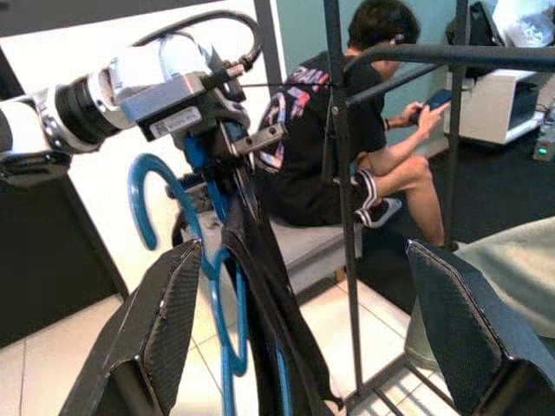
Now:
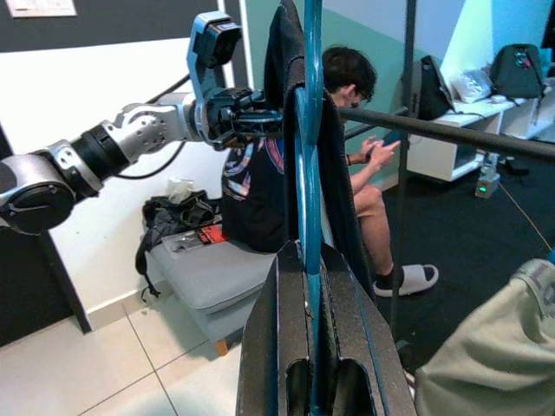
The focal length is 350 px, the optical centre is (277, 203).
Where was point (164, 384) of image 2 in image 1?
[205, 358]
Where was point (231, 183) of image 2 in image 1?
[263, 154]
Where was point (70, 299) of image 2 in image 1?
[112, 275]
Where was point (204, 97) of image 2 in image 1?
moved
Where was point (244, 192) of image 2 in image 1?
[277, 164]
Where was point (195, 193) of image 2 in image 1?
hidden
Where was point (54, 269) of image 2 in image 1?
[95, 247]
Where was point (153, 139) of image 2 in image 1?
moved
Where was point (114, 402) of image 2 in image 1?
hidden
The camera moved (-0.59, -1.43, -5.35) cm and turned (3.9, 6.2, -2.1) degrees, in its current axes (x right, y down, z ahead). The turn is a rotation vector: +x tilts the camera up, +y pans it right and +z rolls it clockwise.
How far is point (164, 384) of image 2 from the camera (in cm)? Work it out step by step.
Same point in image 1: (205, 358)
Lens distortion: small
Corrected for the turn = (205, 358) rotated by (-3.9, -6.2, 2.1) degrees = (155, 389)
Shift in x = 155 - 164 = -9 px, too small to triangulate
Depth ≈ 105.6 cm
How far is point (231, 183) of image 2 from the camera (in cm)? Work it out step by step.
Same point in image 1: (263, 154)
Lens distortion: small
Corrected for the turn = (263, 154) rotated by (-3.9, -6.2, 2.1) degrees = (226, 177)
Shift in y = 177 - 183 = -6 px, too small to triangulate
Depth ≈ 105.0 cm
